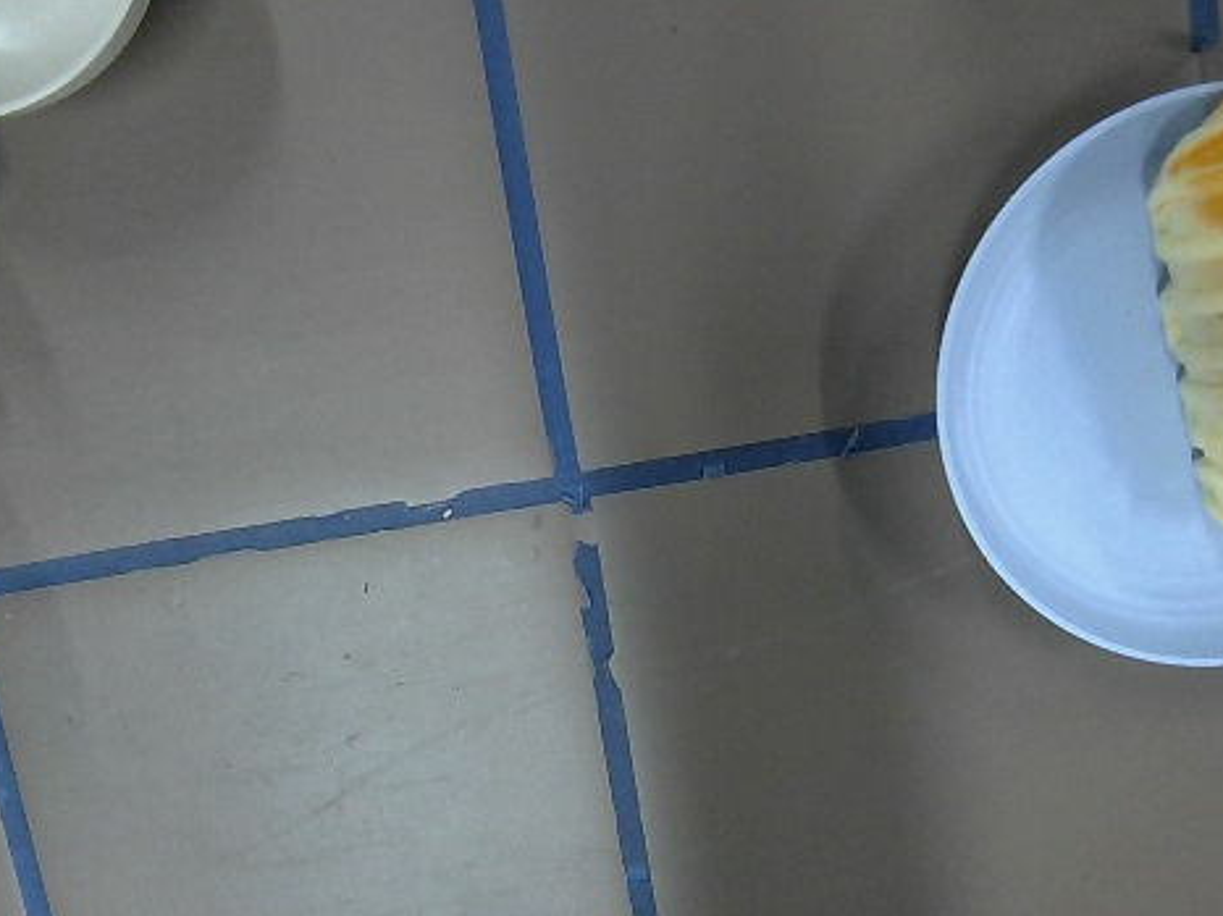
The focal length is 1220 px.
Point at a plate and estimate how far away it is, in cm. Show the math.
Pixel: (1066, 455)
Opposite edges: (1073, 140), (1213, 665)
Span in pixels = √((1213 − 1073)² + (665 − 140)²) = 543 px
Real span ≈ 19.2 cm
Distance = focal length × real span / span in pixels = 1220 × 19.2 / 543 = 43.1 cm
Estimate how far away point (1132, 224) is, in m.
0.429
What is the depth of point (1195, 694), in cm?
46.6
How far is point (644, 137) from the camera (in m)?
0.432
